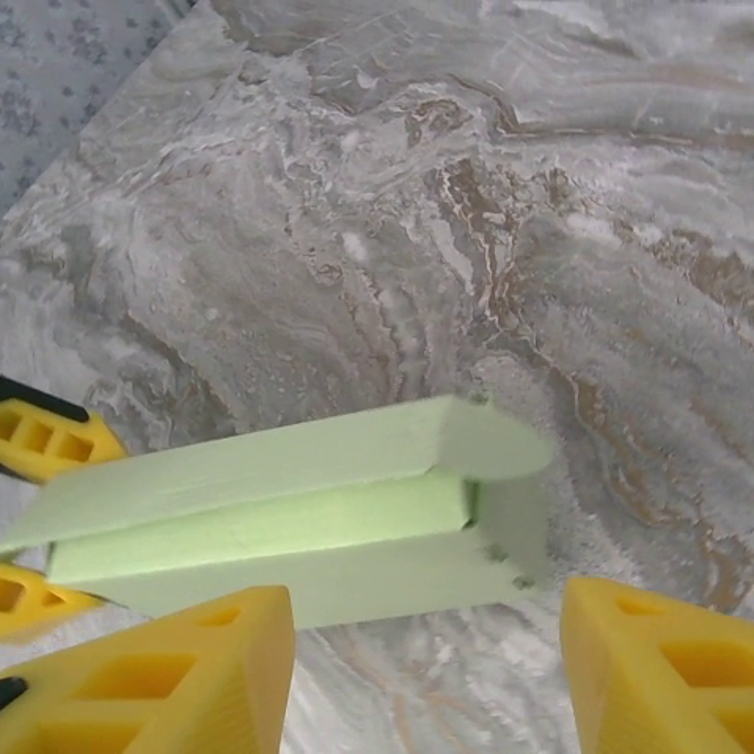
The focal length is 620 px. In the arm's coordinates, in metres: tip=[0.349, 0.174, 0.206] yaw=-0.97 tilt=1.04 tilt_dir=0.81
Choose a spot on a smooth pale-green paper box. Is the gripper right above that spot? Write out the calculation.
Smooth pale-green paper box: at (406, 509)
Spot straight below the gripper: (588, 703)
Gap right in the picture: about -0.027 m
Gap up in the picture: about 0.040 m
Picture right, in the arm's axes = (cos(yaw), sin(yaw)) = (cos(-0.97), sin(-0.97)) = (0.565, -0.825)
Picture up, in the arm's axes = (-sin(yaw), cos(yaw)) = (0.825, 0.565)
Move = gap right * picture right + gap up * picture up = -0.027 * (0.565, -0.825) + 0.040 * (0.825, 0.565) = (0.018, 0.045) m
Target = tip + move = (0.349, 0.174) + (0.018, 0.045) = (0.367, 0.219) m
Length of the move = sqrt(0.018^2 + 0.045^2) = 0.048 m
Lined up (within 0.02 m)? 0.048 >= 0.02, so no
